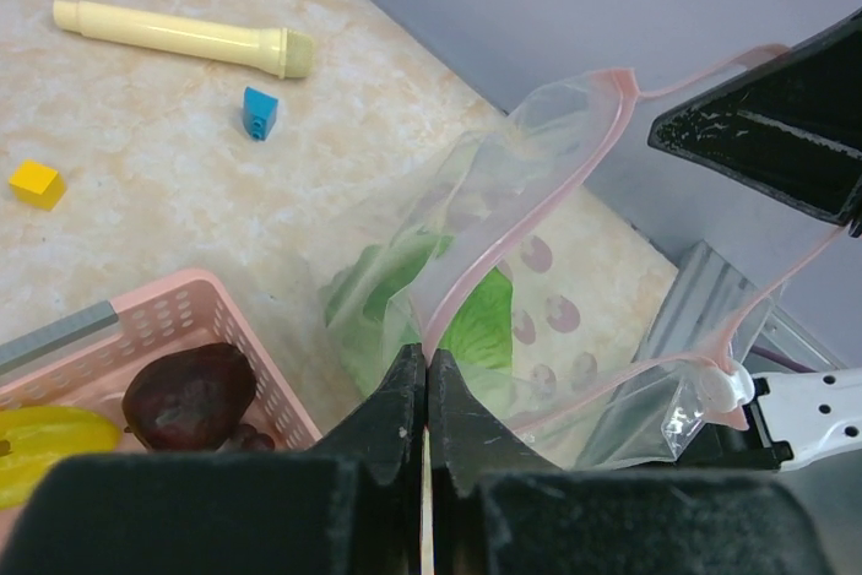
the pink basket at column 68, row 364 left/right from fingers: Left 0.23 m.
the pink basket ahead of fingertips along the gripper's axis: 0.10 m.
